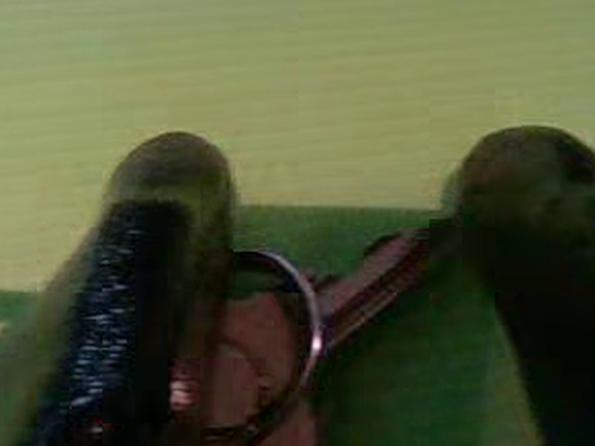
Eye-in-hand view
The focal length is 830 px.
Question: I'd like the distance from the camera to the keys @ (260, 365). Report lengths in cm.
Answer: 9.7 cm or so.

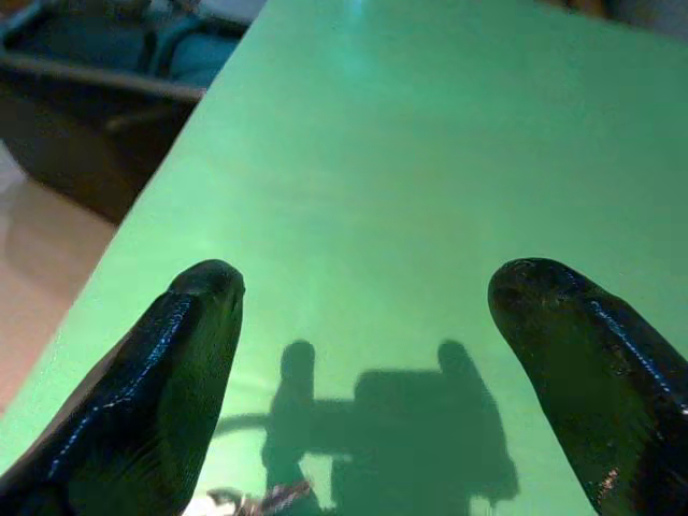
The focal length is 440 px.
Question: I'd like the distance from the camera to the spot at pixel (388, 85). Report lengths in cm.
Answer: 33.3 cm or so.

